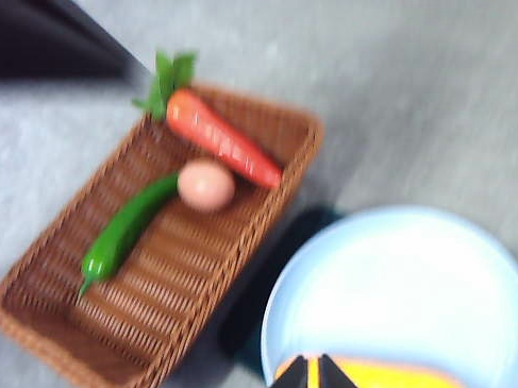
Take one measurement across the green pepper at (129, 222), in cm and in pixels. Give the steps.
True size ≈ 13.6 cm
Endpoints: (79, 289), (166, 176)
Size in the image = sqrt((166 - 79)^2 + (289 - 176)^2) = 143 px
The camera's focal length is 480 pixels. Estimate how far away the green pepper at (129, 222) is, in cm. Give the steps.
Depth = focal length * true size / size in the image = 480 * 13.6 / 143 = 45.7 cm
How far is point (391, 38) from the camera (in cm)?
56.3
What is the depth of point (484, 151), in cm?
45.3
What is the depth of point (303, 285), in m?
0.405
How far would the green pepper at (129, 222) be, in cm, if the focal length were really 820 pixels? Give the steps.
Depth = focal length * true size / size in the image = 820 * 13.6 / 143 = 78.0 cm
